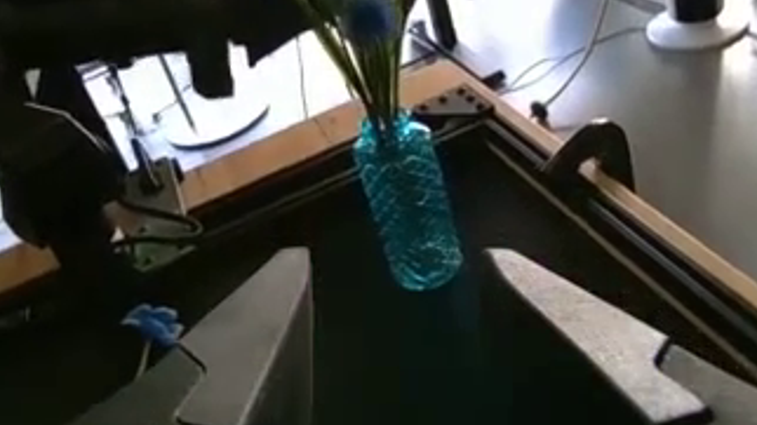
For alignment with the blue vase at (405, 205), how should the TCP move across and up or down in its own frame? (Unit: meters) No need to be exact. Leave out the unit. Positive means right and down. (0.03, 0.17)
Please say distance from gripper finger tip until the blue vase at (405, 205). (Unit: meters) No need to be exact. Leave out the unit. 0.42
